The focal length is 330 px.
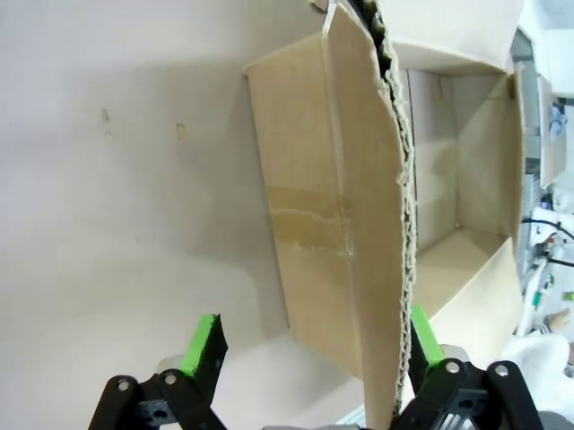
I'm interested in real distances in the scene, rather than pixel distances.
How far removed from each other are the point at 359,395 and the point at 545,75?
5.871 ft

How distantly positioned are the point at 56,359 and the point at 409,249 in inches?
10.03

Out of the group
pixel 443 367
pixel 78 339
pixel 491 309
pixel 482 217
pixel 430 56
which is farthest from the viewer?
pixel 482 217

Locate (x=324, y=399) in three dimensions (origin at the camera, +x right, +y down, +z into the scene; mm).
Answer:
(48, 232, 375)

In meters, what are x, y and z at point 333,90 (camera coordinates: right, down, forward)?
(0.025, -0.069, 0.164)

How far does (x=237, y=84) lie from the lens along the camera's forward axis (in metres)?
0.243

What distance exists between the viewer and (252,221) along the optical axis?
274mm

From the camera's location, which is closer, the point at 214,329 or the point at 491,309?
the point at 214,329

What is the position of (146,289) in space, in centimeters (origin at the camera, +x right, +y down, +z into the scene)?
(-10.7, 5.3, 22.9)

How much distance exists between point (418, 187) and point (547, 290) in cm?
228.4

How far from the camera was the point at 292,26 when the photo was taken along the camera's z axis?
26.1 cm

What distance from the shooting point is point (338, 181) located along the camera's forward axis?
0.611 ft

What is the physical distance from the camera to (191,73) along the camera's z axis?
0.723 feet

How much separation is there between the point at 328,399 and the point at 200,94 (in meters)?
0.380

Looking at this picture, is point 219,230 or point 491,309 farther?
point 491,309

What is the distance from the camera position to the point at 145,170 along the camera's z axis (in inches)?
8.48

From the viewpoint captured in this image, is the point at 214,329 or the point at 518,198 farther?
the point at 518,198

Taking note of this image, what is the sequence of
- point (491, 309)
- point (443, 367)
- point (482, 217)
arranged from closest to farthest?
1. point (443, 367)
2. point (491, 309)
3. point (482, 217)

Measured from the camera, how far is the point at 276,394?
32.4 centimetres

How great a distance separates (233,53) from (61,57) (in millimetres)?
134

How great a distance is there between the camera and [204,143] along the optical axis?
237 mm

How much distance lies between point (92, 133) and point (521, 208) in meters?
0.492

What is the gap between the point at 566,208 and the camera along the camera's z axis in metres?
1.645
